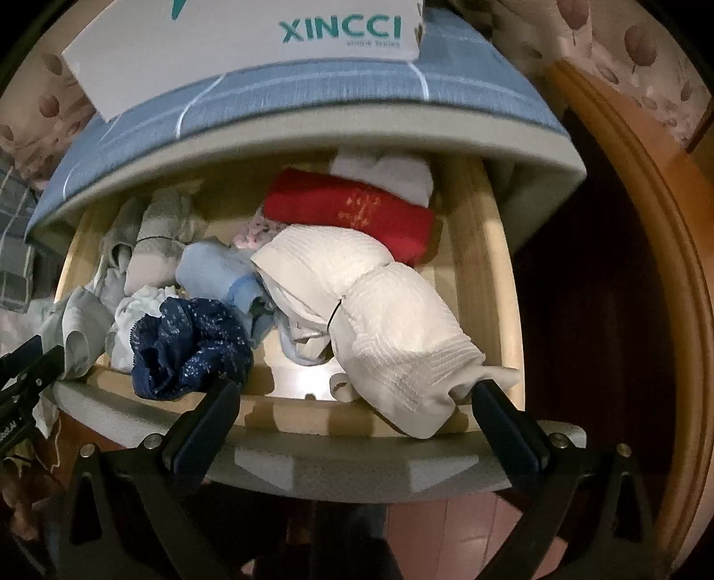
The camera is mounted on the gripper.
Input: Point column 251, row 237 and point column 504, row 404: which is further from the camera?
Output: Point column 251, row 237.
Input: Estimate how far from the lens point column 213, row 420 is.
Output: ~8.2 cm.
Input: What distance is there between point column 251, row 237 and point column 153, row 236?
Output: ~13.6 cm.
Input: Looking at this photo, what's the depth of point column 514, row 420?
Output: ~7.5 cm.
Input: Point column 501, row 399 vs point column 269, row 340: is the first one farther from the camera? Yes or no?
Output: No.
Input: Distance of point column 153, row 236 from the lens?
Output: ~24.8 cm.
